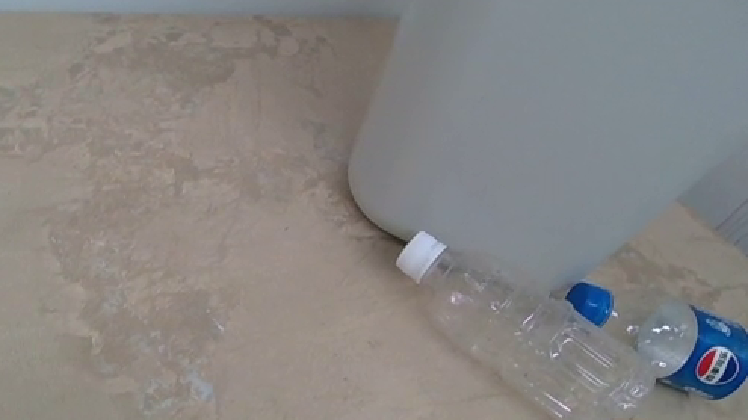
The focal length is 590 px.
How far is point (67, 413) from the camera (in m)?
0.290
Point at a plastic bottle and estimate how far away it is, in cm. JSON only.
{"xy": [547, 352], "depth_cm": 36.6}
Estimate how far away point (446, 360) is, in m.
0.380
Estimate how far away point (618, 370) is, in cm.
35.7
